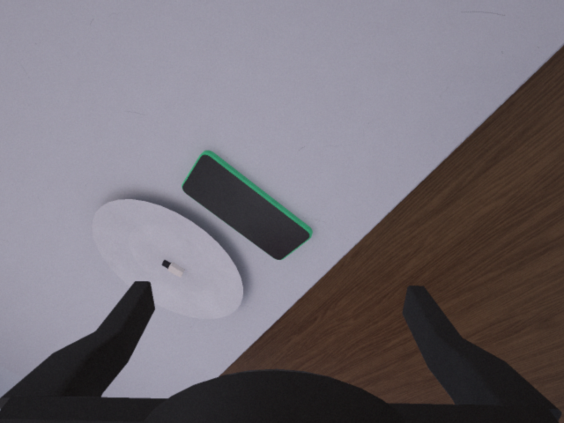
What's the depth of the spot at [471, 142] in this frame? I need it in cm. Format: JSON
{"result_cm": 100.9}

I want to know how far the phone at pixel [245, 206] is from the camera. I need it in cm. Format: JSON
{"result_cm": 38.2}

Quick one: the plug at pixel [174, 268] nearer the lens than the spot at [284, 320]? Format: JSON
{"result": true}

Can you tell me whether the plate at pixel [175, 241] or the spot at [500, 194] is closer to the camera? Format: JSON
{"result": "plate at pixel [175, 241]"}

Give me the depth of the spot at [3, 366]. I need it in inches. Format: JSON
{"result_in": 54.3}

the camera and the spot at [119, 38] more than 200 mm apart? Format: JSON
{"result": true}

